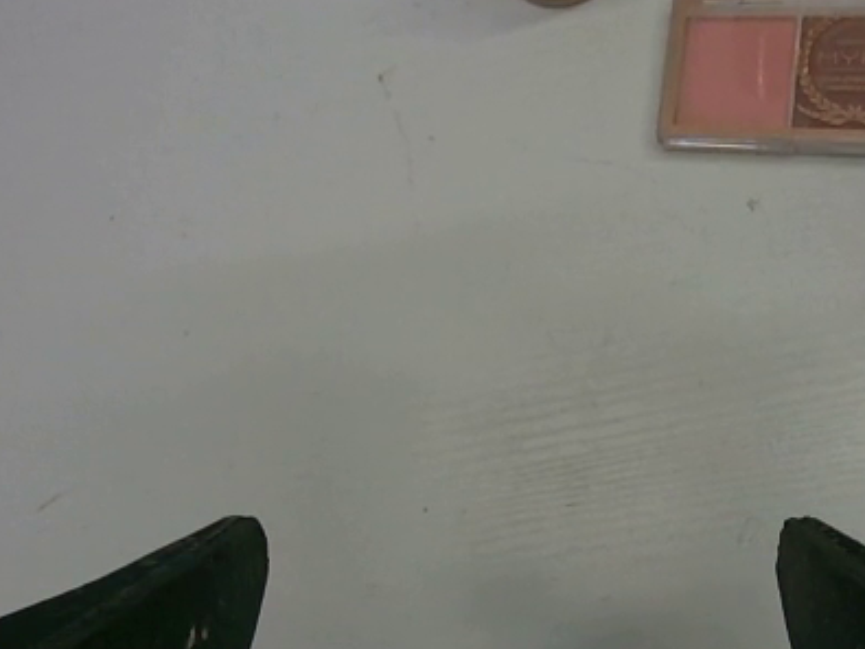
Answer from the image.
If the gripper pushed the pink-purple palette sideways away from itself, which way would the pink-purple palette slide, left or right, from the camera's view?
[a] left
[b] right
=> b
Would tapping the pink-purple palette from the right move it closer to the middle of the image?
[a] yes
[b] no
=> a
